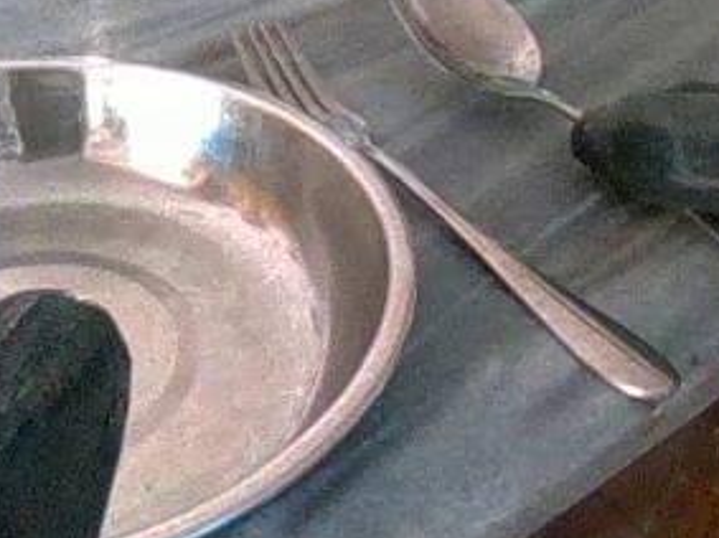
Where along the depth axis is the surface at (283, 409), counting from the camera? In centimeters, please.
About 21.7 cm.
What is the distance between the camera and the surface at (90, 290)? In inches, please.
About 9.5 in.
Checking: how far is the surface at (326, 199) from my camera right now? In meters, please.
About 0.245 m.
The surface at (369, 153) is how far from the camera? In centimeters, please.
About 29.3 cm.
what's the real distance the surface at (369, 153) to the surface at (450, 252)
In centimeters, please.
About 4.5 cm.
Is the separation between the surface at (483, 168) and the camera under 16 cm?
No.
